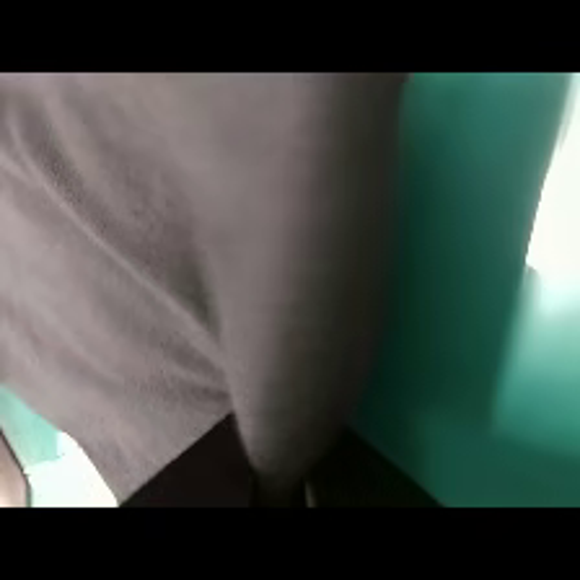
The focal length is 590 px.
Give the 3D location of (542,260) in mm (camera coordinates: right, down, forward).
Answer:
(44, -9, 91)

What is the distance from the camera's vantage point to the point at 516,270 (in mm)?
94

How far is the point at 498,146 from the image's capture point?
9.0 cm

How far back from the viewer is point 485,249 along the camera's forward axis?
0.097 meters

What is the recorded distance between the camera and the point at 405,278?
0.111 metres

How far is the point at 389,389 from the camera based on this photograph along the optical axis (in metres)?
0.124

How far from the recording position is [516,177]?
8.9cm

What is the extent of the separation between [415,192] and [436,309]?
21mm

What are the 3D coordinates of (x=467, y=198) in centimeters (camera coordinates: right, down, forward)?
(3.5, -2.0, 9.6)

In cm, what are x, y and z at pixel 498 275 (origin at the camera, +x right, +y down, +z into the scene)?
(4.0, -0.8, 9.7)

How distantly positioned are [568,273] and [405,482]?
0.046 meters

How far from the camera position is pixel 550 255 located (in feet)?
0.294

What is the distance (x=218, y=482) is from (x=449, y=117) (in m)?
0.075

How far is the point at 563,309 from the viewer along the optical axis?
91 millimetres

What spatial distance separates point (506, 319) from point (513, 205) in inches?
0.75

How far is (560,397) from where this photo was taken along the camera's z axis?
0.096 metres

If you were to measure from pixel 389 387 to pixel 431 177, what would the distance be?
4.5cm

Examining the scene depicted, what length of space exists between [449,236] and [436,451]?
0.148 feet
